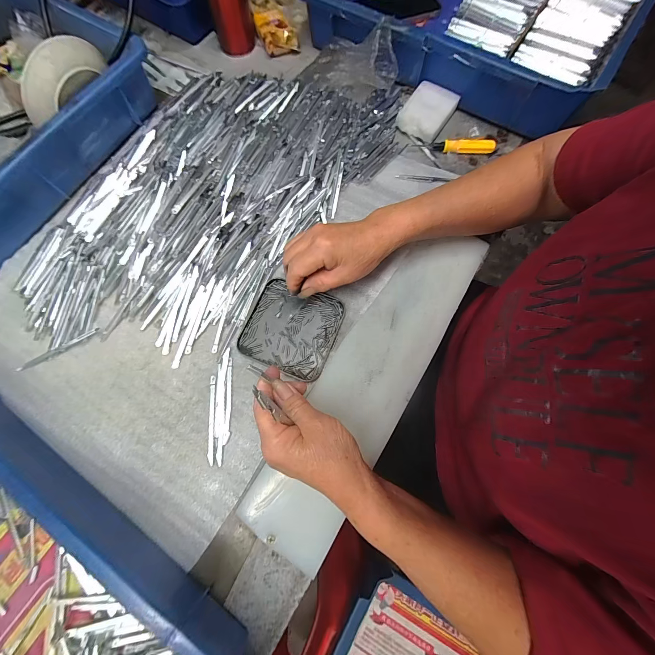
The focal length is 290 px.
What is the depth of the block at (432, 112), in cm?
41.7
